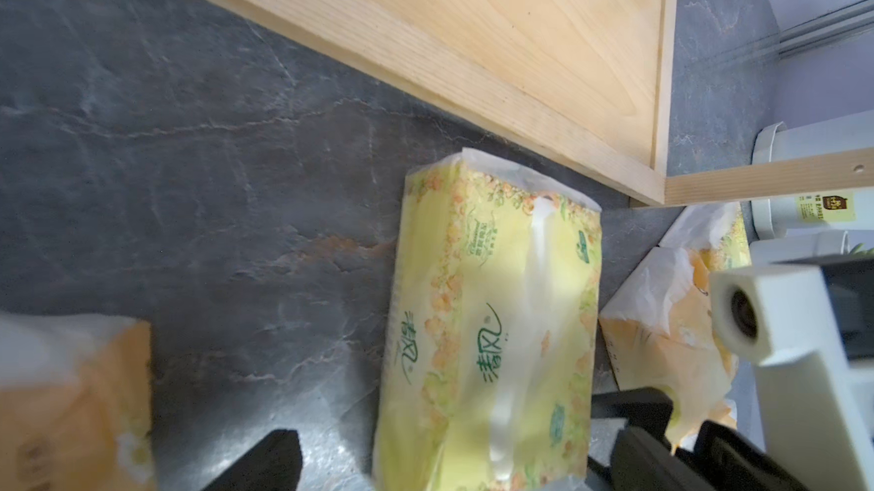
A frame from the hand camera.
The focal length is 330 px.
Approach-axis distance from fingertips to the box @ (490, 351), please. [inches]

About 1.4 inches, forward only.

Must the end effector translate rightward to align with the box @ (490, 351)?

Yes

